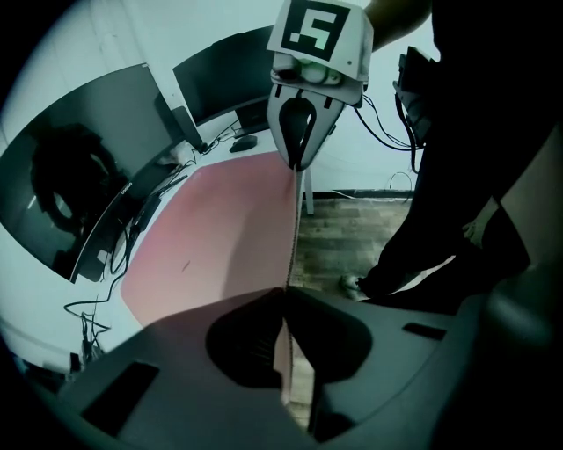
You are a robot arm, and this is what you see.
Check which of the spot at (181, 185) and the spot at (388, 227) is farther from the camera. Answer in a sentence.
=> In terms of distance to the camera, between the spot at (181, 185) and the spot at (388, 227) the larger belongs to the spot at (388, 227).
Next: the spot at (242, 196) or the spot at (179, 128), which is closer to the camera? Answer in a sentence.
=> Of the spot at (242, 196) and the spot at (179, 128), the one in front from the camera's view is the spot at (242, 196).
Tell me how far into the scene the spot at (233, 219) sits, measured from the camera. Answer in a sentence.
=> The spot at (233, 219) appears at a camera distance of 8.1 inches.
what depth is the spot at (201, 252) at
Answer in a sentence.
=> The camera sees the spot at (201, 252) at a depth of 7.1 inches.
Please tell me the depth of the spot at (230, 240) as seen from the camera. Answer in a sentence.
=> Seen from the camera, the spot at (230, 240) lies at a depth of 7.2 inches.
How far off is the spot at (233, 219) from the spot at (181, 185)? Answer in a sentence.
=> The spot at (233, 219) lies at a distance from the spot at (181, 185) of about 12.8 inches.
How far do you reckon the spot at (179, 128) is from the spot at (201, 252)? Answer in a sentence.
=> Measured point to point, the spot at (179, 128) and the spot at (201, 252) are 21.1 inches apart.
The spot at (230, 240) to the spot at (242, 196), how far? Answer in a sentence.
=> The real-world distance between the spot at (230, 240) and the spot at (242, 196) is approximately 3.7 inches.
